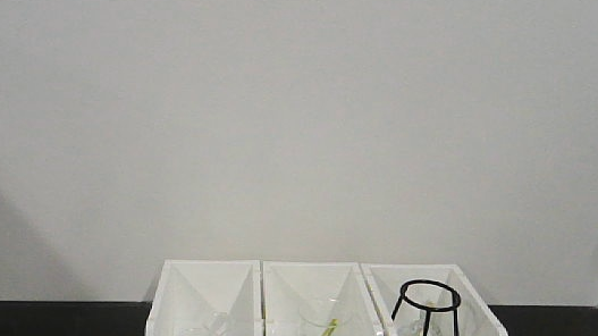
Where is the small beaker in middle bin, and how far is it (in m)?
(314, 315), 0.911 m
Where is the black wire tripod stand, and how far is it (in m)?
(406, 285), 0.895 m
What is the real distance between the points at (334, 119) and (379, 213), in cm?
17.6
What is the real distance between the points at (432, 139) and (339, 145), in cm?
14.7
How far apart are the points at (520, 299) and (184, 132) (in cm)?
65.6
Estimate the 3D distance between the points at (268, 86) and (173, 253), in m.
0.323
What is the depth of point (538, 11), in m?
0.800
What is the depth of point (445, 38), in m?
0.818
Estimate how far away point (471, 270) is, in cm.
97.4
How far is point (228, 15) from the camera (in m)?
0.809
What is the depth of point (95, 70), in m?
0.842
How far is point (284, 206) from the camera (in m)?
0.925
